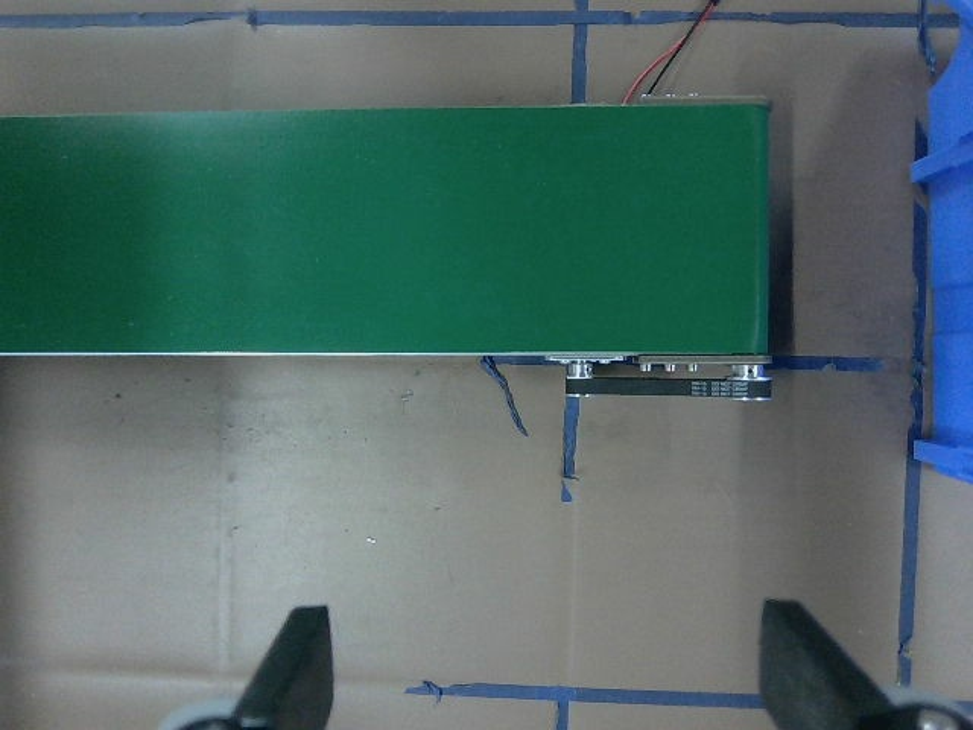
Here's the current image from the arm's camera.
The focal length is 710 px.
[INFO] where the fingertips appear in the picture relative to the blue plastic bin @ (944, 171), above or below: Below
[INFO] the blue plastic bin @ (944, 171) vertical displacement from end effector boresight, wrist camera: 148mm up
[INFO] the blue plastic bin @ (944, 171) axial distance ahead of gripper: 304mm
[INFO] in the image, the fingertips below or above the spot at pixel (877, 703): Above
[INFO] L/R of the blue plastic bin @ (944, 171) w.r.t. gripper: Right
